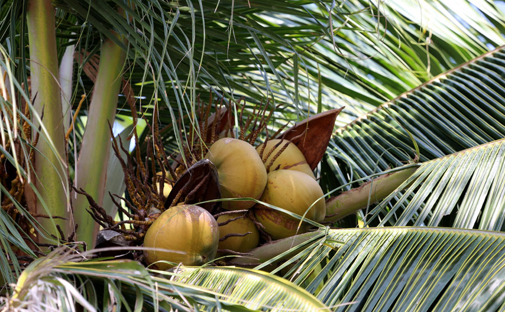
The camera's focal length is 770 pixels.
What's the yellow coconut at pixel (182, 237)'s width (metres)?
0.21 meters
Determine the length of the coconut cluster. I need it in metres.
0.53 meters
